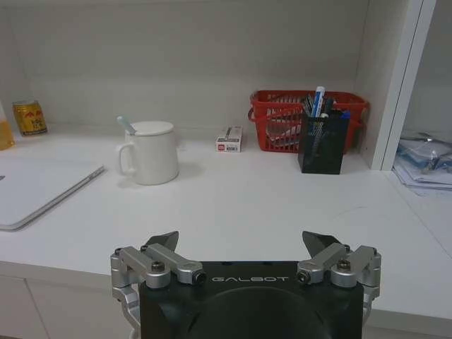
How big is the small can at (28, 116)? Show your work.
True span ~ 9.0 cm
Edges: (25, 101), (33, 135)
Span in pixels = sqrt((33 - 25)**2 + (135 - 101)**2) = 35 px
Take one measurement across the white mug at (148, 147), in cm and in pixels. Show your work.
True span ~ 11.8 cm
Edges: (148, 121), (148, 185)
Span in pixels = 185 - 121 = 64 px
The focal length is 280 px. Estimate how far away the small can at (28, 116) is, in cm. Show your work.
Distance = focal length * true span / span in pixels = 280 * 9.0 / 35 = 72.0 cm
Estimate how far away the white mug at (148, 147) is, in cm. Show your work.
Distance = focal length * true span / span in pixels = 280 * 11.8 / 64 = 51.6 cm
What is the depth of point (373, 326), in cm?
27.5
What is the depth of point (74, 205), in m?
0.437
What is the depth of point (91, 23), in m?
0.751
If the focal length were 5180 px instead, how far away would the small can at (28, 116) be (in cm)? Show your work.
Distance = focal length * true span / span in pixels = 5180 * 9.0 / 35 = 1332.0 cm
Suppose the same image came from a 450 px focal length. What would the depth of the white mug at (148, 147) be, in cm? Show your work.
Distance = focal length * true span / span in pixels = 450 * 11.8 / 64 = 83.0 cm
